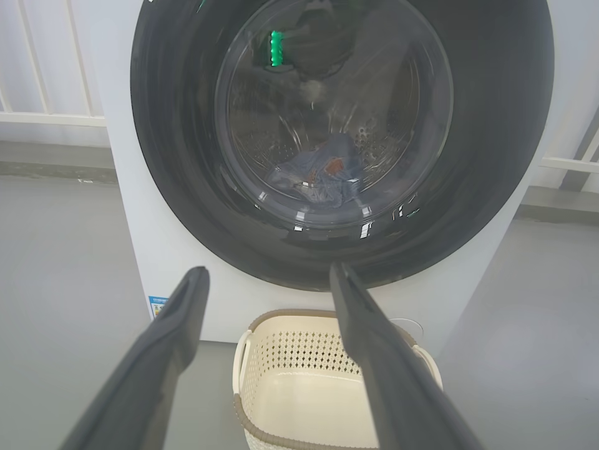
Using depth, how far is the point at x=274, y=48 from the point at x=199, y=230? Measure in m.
0.262
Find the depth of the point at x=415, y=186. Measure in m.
0.435
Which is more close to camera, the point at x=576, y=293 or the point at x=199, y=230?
point at x=199, y=230
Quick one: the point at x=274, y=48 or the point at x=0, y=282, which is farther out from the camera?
point at x=0, y=282
